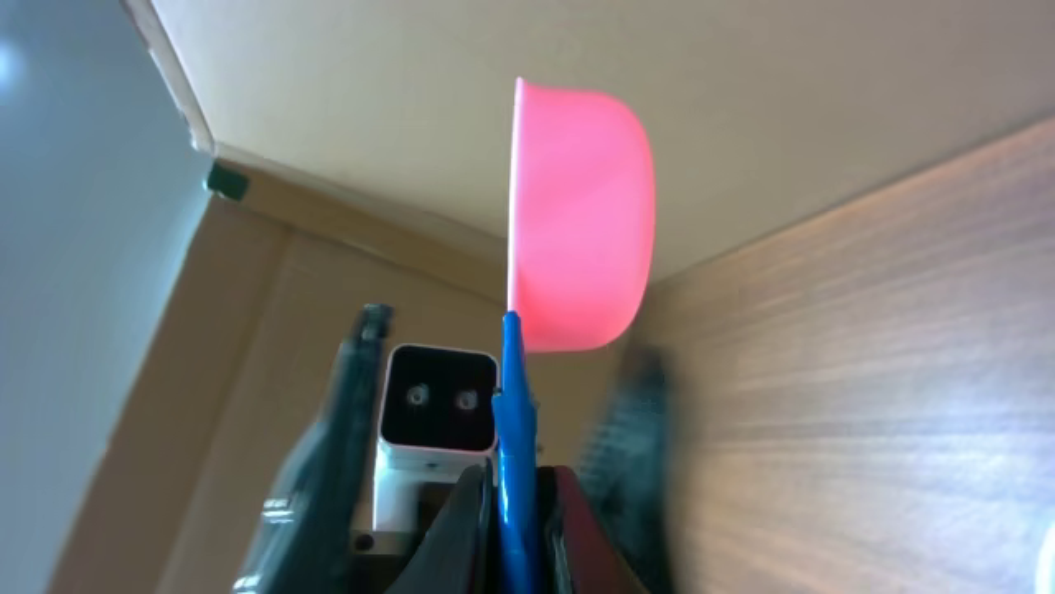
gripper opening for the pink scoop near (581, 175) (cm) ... 3.4
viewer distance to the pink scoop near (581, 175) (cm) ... 12.2
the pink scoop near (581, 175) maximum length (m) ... 0.063
